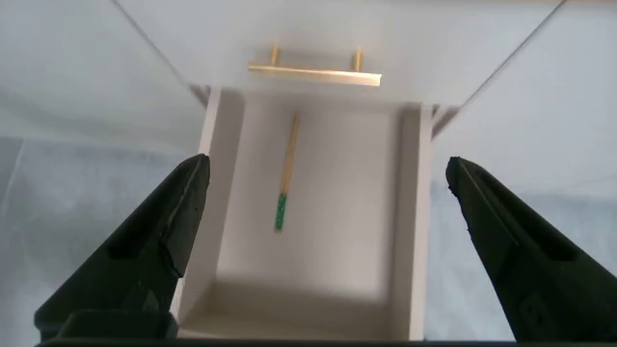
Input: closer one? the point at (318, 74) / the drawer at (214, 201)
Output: Between the drawer at (214, 201) and the point at (318, 74), the nearer to the camera turns out to be the point at (318, 74).
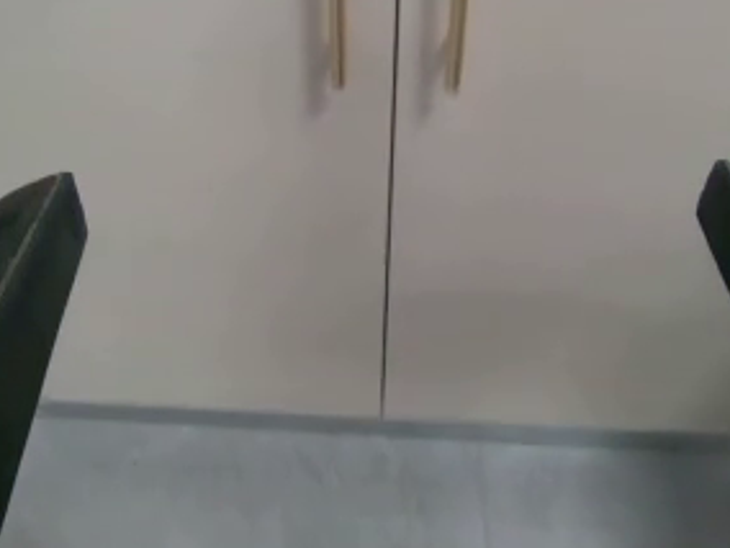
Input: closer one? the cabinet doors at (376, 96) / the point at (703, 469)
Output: Between the point at (703, 469) and the cabinet doors at (376, 96), the nearer to the camera turns out to be the cabinet doors at (376, 96).
